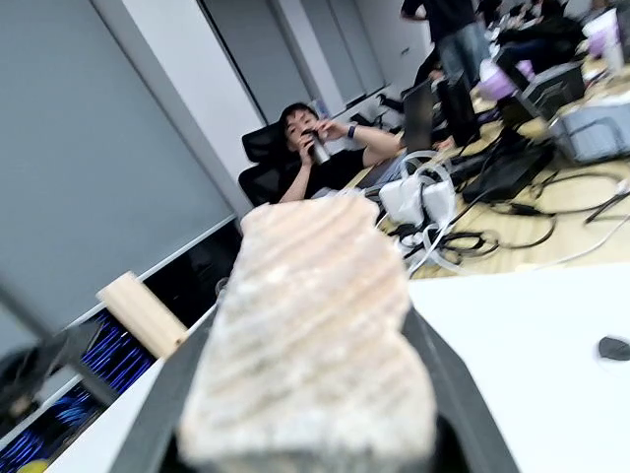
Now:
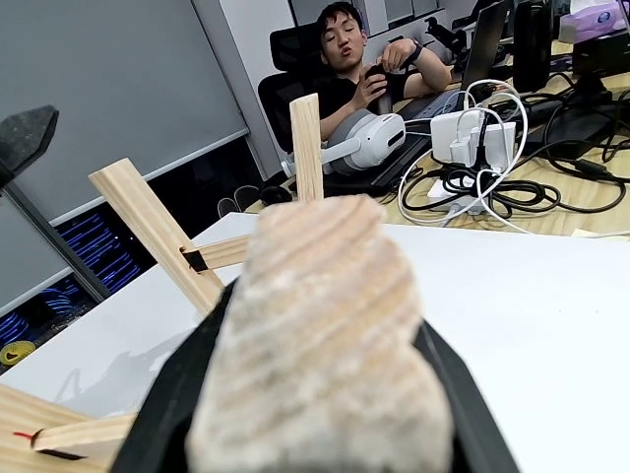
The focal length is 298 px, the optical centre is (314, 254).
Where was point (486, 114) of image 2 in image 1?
[422, 180]
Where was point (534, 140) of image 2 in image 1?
[472, 190]
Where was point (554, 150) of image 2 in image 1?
[491, 195]
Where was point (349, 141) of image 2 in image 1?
hidden
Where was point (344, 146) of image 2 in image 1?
hidden
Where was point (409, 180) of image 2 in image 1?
hidden
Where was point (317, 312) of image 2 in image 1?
moved
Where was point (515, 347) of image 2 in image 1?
hidden
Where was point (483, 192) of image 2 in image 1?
[435, 245]
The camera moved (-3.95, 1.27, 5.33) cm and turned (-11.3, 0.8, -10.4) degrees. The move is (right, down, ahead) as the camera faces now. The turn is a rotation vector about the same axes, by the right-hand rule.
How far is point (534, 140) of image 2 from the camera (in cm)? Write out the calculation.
In image 1: (472, 190)
Lens distortion: small
Without the rotation = (472, 190) rotated by (11.3, -0.8, 10.4) degrees = (490, 158)
Shift in x = 490 − 534 = -44 px
Pixels from centre = 490 − 314 = 176 px
Depth = (focal length × move right − pixels from centre × move ahead) ÷ shift = (298 × (-3.95) − 176 × 5.33) ÷ (-44) = (-1177.1 − 938.08) ÷ (-44) = -2115.18 ÷ (-44) = 48.1 cm
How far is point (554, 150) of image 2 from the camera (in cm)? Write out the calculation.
In image 1: (491, 195)
Lens distortion: small
Without the rotation = (491, 195) rotated by (11.3, -0.8, 10.4) degrees = (507, 167)
Shift in x = 507 − 554 = -47 px
Pixels from centre = 507 − 314 = 193 px
Depth = (focal length × move right − pixels from centre × move ahead) ÷ shift = (298 × (-3.95) − 193 × 5.33) ÷ (-47) = (-1177.1 − 1028.69) ÷ (-47) = -2205.79 ÷ (-47) = 46.9 cm
